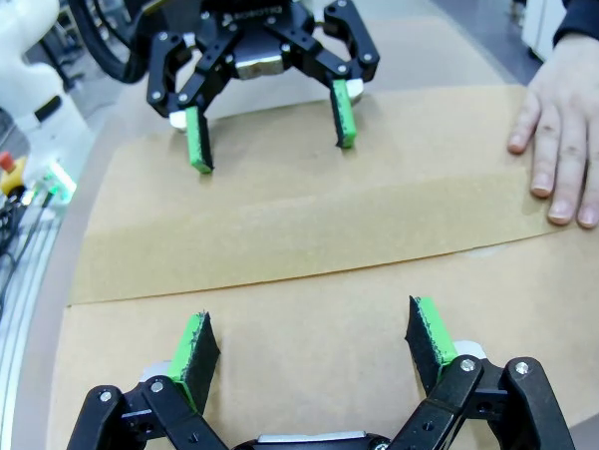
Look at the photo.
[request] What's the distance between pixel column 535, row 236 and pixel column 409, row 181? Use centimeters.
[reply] Somewhere around 7.7 centimeters.
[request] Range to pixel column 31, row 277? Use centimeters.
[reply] Close to 50.2 centimeters.
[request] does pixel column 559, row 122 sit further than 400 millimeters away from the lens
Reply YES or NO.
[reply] NO.
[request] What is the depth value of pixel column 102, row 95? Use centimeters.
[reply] It's roughly 224.2 centimeters from the lens.
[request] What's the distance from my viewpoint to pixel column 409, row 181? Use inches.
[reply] The camera is 7.8 inches from pixel column 409, row 181.
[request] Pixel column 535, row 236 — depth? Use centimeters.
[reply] The camera is 16.2 centimeters from pixel column 535, row 236.
